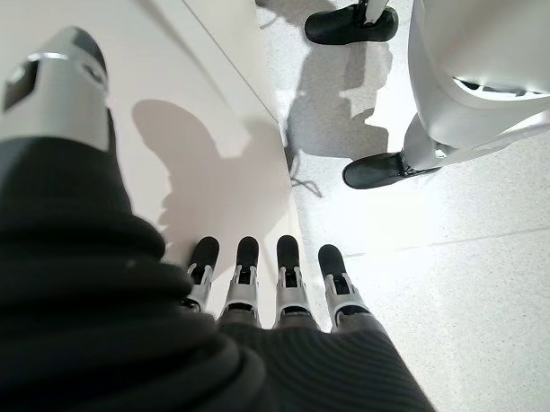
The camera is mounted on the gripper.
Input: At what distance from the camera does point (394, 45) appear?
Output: 59.0 cm
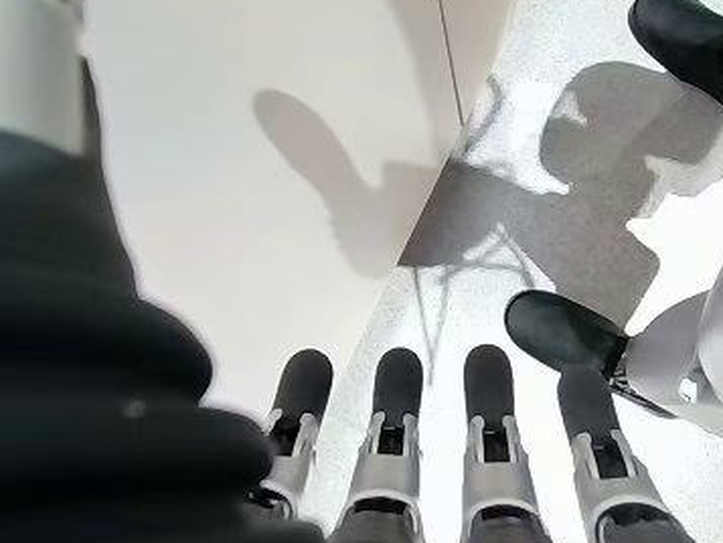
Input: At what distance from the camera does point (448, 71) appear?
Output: 43.9 cm
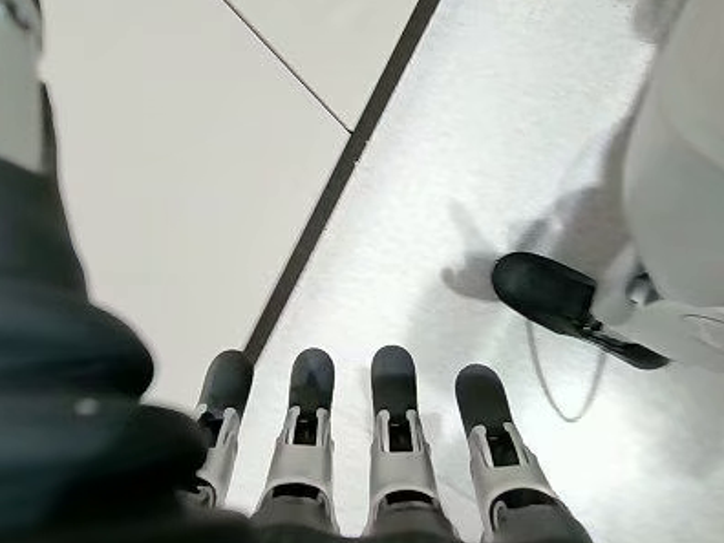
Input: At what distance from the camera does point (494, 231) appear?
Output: 64.9 cm
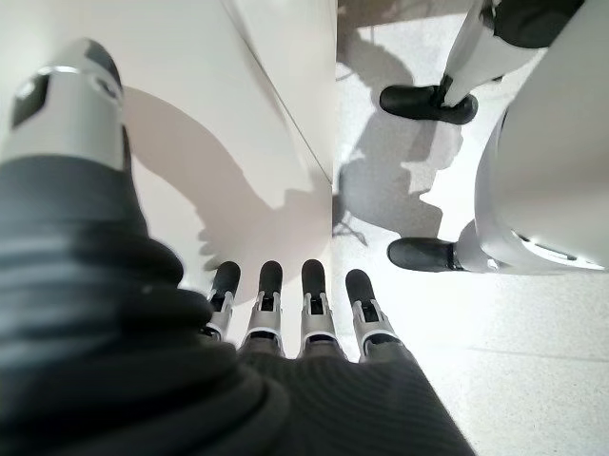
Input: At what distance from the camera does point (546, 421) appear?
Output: 52.6 cm
